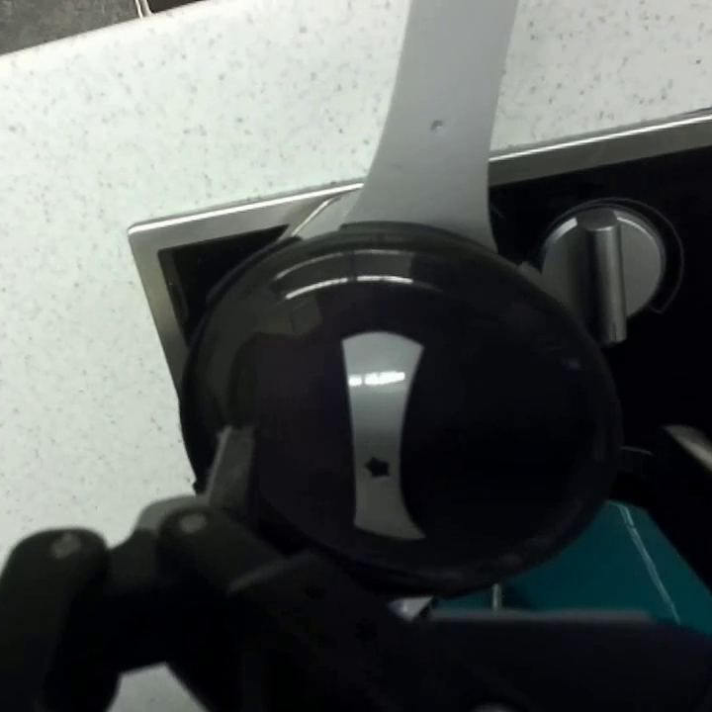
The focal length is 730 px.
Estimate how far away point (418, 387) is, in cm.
17.3
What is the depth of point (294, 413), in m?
0.181
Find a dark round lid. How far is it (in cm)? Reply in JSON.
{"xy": [407, 369], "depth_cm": 17.2}
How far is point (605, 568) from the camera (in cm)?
23.3
